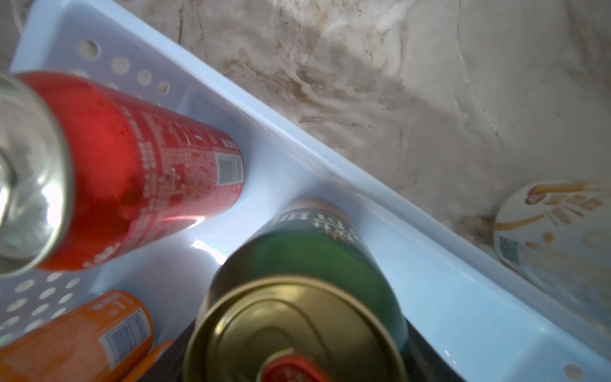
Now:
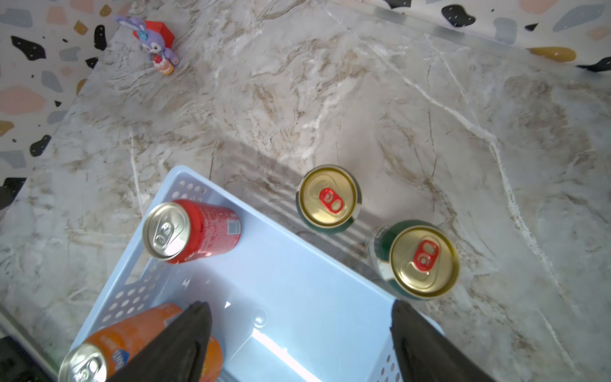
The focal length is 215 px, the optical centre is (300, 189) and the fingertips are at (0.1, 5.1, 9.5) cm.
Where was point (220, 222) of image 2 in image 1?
[197, 158]
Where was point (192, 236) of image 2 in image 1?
[83, 206]
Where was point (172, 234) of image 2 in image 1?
[17, 198]
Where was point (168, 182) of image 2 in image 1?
[42, 23]
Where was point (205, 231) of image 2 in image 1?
[144, 184]
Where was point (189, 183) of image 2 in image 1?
[116, 54]
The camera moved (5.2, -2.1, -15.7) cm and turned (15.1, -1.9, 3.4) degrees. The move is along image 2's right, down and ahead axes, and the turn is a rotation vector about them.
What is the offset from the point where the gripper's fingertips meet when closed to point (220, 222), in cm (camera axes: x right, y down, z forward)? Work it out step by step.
In image 1: (197, 158)
Lens distortion: small
Corrected for the turn = (197, 158) rotated by (-15.1, 1.9, -3.4) degrees = (206, 221)
Disparity in x = 206 - 220 = -14 px
Pixels from centre = 206 - 300 = -94 px
Depth = (focal length * move right - pixels from centre * move ahead) / disparity = (215 * 5.2 - (-94) * (-15.7)) / (-14) = (1118 - 1475.8) / (-14) = -357.8 / (-14) = 25.6 cm
Right of the camera: about -9.6 cm
Down from the camera: about 3.7 cm
Offset = (right, down, depth) - fingertips = (-9.6, 3.7, 25.6) - (0.1, 5.1, 9.5) = (-9.7, -1.4, 16.1) cm
Would the fingertips close on that exact spot? no
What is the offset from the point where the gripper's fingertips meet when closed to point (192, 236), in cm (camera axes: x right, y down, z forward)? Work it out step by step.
In image 1: (83, 206)
Lens distortion: small
Corrected for the turn = (83, 206) rotated by (-15.1, 1.9, -3.4) degrees = (87, 277)
Disparity in x = 87 - 192 = -105 px
Pixels from centre = 87 - 300 = -213 px
Depth = (focal length * move right - pixels from centre * move ahead) / disparity = (215 * 5.2 - (-213) * (-15.7)) / (-105) = (1118 - 3344.1) / (-105) = -2226.1 / (-105) = 21.2 cm
Right of the camera: about -10.7 cm
Down from the camera: about 4.2 cm
Offset = (right, down, depth) - fingertips = (-10.7, 4.2, 21.2) - (0.1, 5.1, 9.5) = (-10.8, -0.9, 11.7) cm
Would the fingertips close on that exact spot? no
